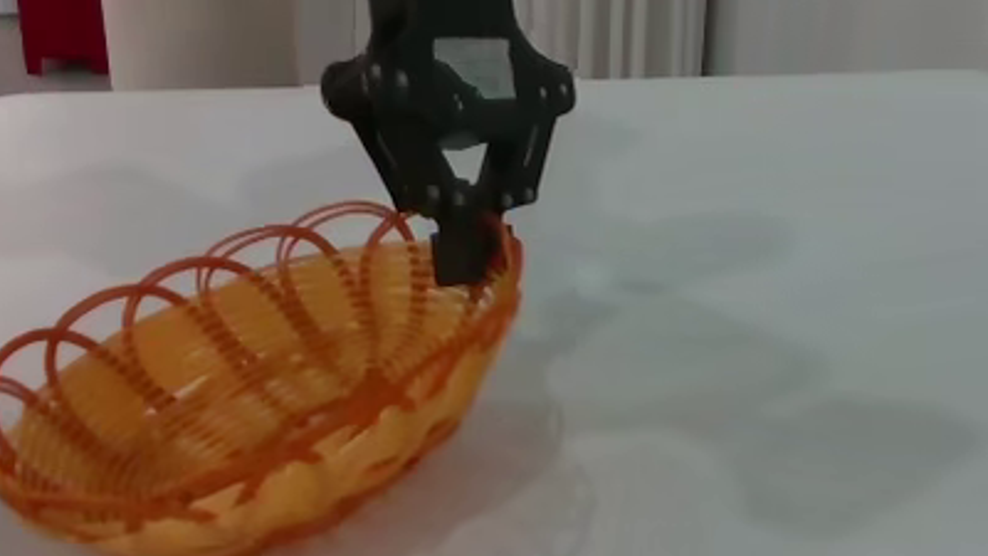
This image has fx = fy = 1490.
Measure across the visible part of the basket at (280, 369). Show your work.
True size ≈ 16.2 cm
Edges: (0, 498), (517, 282)
Size in the image = √((517 - 0)² + (498 - 282)²) = 560 px
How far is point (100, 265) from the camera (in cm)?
60.7
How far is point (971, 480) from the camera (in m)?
0.480
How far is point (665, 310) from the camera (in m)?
0.588
